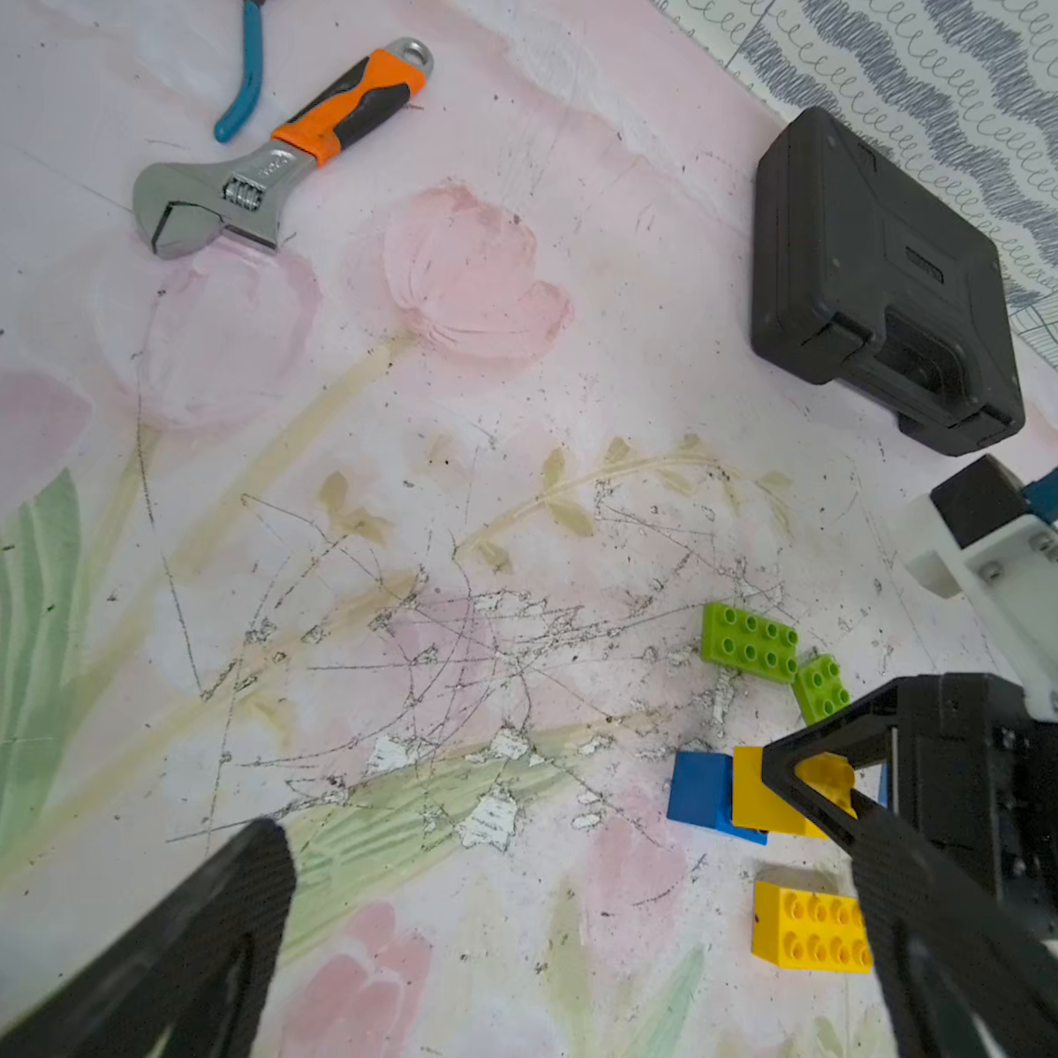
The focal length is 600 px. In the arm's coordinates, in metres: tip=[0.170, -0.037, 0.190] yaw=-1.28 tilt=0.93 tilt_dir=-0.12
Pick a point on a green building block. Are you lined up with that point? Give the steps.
Green building block: pixel (753, 645)
Where the gripper would land if it went straight down: (370, 791)
Gap right in the picture: about 0.206 m
Gap up in the picture: about 0.068 m
Picture right, in the arm's axes = (cos(yaw), sin(yaw)) = (cos(-1.28), sin(-1.28)) = (0.287, -0.958)
Picture up, in the arm's axes = (-sin(yaw), cos(yaw)) = (0.958, 0.287)
Move = gap right * picture right + gap up * picture up = 0.206 * (0.287, -0.958) + 0.068 * (0.958, 0.287) = (0.124, -0.178) m
Goal = tip + move = (0.170, -0.037) + (0.124, -0.178) = (0.294, -0.215) m
Distance to move = sqrt(0.124^2 + (-0.178)^2) = 0.217 m
Lined up (within 0.02 m)? 0.217 >= 0.02, so no
